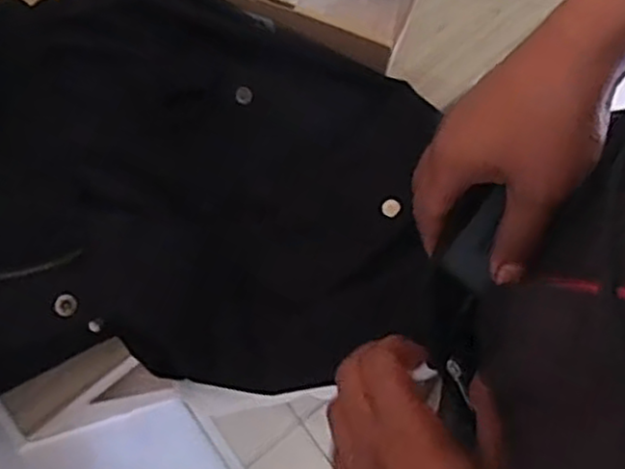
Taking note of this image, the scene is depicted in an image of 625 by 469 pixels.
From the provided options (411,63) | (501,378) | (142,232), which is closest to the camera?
(501,378)

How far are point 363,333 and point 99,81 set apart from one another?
0.30m

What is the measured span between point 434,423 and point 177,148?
12.74 inches

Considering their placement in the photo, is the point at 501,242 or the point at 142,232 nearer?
the point at 501,242

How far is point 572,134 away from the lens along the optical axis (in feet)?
1.02

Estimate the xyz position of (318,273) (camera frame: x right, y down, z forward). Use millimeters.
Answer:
(4, 27, 535)

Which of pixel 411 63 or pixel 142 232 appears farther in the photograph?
pixel 411 63

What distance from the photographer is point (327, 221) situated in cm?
54.9

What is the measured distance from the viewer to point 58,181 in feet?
1.77

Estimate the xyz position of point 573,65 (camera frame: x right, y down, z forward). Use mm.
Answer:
(116, -75, 297)

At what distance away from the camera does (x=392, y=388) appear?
0.35m

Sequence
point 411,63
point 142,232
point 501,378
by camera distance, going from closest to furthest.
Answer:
point 501,378, point 142,232, point 411,63

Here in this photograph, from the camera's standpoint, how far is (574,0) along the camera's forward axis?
307 mm

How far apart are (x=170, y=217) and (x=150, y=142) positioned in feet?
0.23

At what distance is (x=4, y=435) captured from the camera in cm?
56.7

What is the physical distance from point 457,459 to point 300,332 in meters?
0.20

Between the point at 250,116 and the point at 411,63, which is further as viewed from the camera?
the point at 411,63

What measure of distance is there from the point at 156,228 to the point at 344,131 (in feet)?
0.56

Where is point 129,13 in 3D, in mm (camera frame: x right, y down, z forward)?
(-157, -189, 565)

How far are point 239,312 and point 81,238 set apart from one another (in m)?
0.13

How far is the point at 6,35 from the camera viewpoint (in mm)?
554

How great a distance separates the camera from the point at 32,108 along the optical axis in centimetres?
55.4

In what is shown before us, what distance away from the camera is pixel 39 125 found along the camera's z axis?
1.810ft
